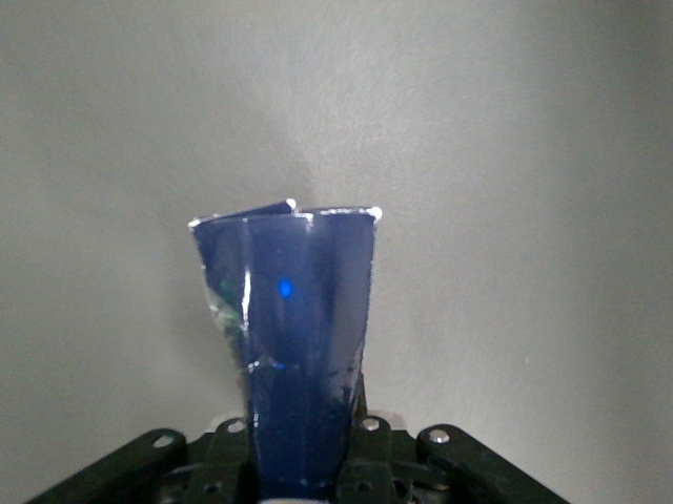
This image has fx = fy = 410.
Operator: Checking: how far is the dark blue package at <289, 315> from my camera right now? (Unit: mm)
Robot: 101 millimeters
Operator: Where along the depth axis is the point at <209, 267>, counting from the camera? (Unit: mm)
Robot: 105 millimeters
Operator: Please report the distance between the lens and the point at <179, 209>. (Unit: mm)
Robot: 193 millimeters
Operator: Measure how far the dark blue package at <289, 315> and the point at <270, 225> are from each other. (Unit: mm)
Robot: 23 millimeters
